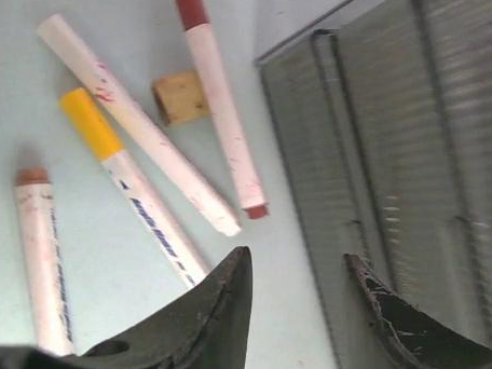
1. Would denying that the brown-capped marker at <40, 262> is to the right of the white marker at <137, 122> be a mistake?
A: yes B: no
B
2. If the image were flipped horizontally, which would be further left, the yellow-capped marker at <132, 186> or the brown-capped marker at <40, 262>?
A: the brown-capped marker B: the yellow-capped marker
B
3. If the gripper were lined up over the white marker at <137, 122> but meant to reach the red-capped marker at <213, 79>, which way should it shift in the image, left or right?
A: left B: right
B
